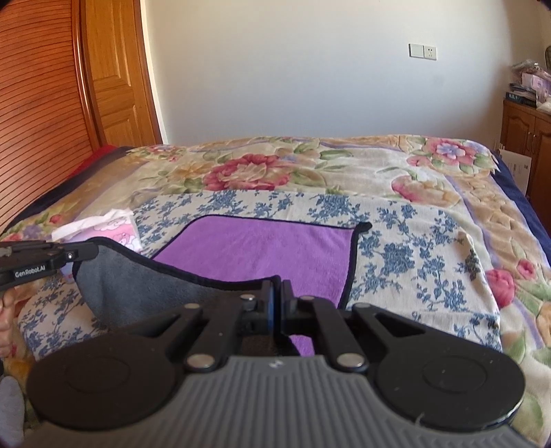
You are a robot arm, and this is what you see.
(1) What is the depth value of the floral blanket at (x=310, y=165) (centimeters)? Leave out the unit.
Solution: 70.3
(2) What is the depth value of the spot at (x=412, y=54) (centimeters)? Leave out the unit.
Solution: 108.5
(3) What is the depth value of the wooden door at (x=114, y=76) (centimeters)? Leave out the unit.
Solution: 128.1
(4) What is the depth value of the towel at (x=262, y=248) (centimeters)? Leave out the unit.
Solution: 35.8
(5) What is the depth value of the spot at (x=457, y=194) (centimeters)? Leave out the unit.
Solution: 46.8
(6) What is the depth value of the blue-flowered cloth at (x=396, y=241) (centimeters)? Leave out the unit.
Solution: 34.1
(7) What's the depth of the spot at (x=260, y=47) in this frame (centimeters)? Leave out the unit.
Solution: 133.8
